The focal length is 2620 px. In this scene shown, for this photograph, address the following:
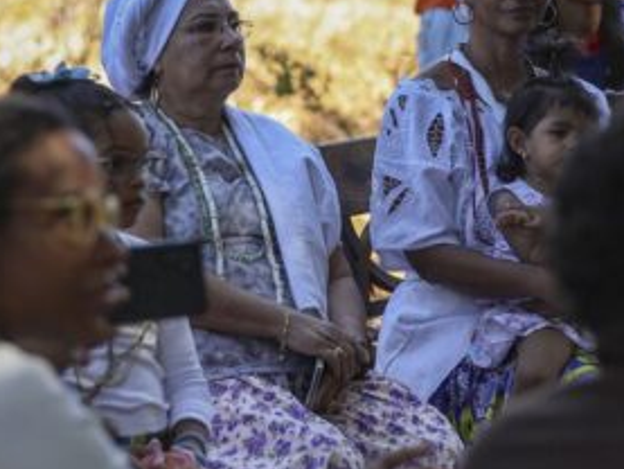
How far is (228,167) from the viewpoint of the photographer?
18.5 feet

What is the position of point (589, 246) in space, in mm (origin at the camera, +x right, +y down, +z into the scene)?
(287, 12, 2707)

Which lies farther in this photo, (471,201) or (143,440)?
(471,201)

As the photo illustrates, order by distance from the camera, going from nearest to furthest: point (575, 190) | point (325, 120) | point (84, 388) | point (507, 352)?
point (575, 190) < point (84, 388) < point (507, 352) < point (325, 120)

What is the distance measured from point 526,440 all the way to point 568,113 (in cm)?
306

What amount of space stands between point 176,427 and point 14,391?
2.07 meters

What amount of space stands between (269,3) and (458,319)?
31.2 feet

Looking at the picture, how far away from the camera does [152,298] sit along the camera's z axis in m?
4.35

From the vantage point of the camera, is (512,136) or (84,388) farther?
(512,136)

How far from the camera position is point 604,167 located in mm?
2710

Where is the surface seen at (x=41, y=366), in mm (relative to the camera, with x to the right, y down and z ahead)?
(-297, 146, 2921)

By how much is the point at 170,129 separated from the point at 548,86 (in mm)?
819

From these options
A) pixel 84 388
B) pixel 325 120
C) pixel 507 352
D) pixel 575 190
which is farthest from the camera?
pixel 325 120

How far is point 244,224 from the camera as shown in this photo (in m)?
5.59

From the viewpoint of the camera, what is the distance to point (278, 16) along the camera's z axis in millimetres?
14743

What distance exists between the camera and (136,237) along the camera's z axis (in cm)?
528

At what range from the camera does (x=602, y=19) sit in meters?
7.20

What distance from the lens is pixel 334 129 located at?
13.1 metres

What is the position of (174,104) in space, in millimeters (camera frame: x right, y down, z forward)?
(-294, -278, 5691)

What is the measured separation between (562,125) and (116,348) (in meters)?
1.25

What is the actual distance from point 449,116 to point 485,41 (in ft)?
0.92

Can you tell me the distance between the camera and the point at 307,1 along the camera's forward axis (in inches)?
604
